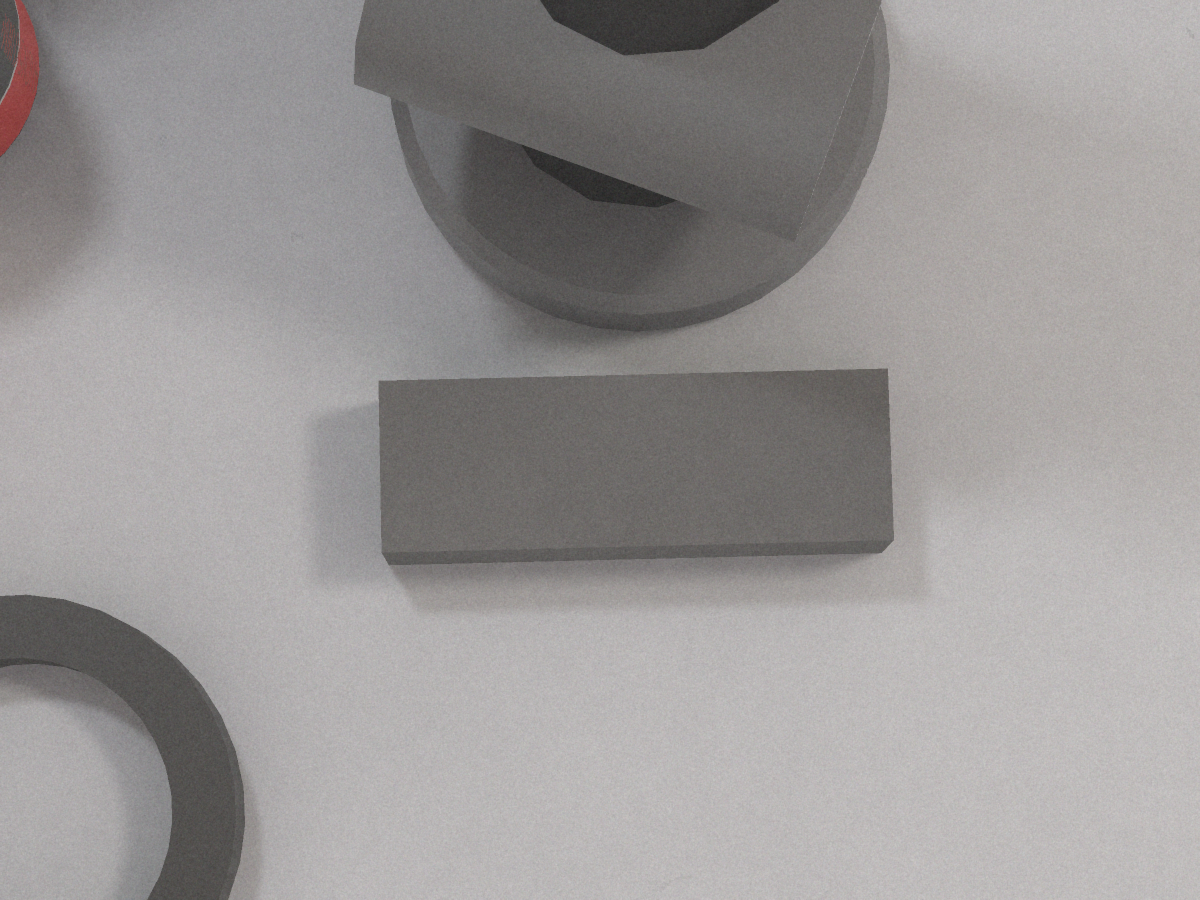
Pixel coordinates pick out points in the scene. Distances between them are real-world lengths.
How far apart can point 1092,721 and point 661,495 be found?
0.411ft

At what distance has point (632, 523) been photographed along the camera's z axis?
0.847 m

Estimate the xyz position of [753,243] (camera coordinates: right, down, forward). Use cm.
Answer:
(3.7, -5.0, 85.5)

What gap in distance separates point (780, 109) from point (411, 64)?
0.262ft

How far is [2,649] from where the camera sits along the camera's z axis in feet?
2.797

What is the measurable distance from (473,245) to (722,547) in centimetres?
9.5

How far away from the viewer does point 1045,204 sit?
892mm

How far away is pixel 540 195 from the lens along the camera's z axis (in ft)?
2.808

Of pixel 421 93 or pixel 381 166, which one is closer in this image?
pixel 421 93

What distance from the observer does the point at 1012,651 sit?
0.879 m

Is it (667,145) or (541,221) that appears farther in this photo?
(541,221)

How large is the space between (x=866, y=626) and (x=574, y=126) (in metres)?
0.190

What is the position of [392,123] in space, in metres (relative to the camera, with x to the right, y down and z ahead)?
(-0.053, -0.083, 0.894)

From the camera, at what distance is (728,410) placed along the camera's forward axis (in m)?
0.851

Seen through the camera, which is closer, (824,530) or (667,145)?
(667,145)

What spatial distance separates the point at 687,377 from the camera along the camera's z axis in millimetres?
852

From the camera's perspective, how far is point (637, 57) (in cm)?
72.6

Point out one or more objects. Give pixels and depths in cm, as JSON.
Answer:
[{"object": "block", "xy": [635, 466], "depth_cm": 84.9}]
